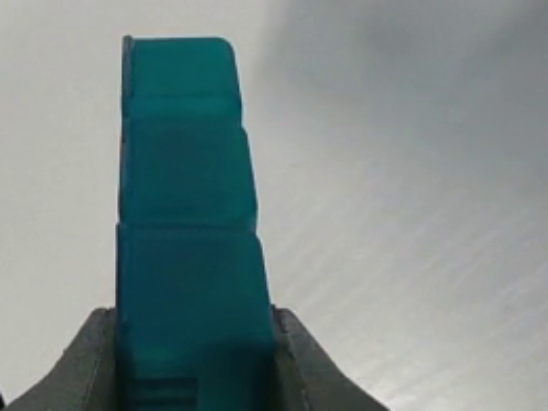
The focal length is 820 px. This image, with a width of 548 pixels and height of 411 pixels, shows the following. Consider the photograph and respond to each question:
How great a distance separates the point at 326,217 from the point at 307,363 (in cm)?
10.0

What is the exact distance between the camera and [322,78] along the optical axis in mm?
207

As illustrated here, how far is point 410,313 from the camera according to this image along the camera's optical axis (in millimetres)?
196

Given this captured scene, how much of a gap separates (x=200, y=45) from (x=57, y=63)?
0.143 metres

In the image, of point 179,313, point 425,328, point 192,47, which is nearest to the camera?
point 179,313

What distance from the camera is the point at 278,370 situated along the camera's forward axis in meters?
0.112

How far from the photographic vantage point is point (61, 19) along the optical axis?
289 mm

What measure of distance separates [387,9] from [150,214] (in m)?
0.088

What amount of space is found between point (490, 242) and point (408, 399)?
46 mm

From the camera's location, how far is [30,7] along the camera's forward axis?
303mm

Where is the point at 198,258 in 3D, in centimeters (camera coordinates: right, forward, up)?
(-1.2, 12.4, -0.8)

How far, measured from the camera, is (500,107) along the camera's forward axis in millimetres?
173

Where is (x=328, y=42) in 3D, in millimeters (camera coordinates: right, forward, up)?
(13, 204, 40)

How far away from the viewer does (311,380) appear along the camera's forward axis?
106mm

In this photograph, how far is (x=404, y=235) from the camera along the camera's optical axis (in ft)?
0.636

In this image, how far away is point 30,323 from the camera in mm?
335

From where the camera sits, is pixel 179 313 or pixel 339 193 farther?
pixel 339 193

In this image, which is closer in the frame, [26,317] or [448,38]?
[448,38]

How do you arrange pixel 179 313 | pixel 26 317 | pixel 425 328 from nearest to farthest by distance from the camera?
pixel 179 313
pixel 425 328
pixel 26 317

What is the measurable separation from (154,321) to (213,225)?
21mm

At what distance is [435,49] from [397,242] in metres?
0.045

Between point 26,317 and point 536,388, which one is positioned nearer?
point 536,388

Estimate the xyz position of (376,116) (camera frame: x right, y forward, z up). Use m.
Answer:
(0.024, 0.196, 0.021)
